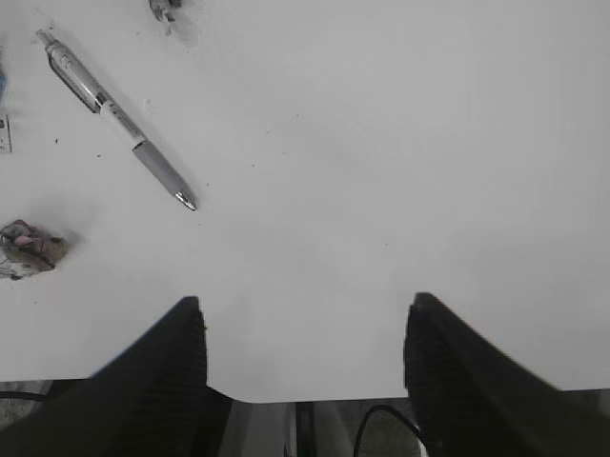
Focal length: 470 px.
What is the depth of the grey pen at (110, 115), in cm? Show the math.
Real size ≈ 15.0 cm
Edge pixels: (36, 32), (194, 209)
Apparent size = √((194 - 36)² + (209 - 32)²) = 237 px
Depth = focal length × real size / apparent size = 470 × 15.0 / 237 = 29.7 cm
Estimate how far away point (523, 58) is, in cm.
30.7
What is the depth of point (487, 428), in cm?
7.2
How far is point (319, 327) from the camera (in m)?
0.333
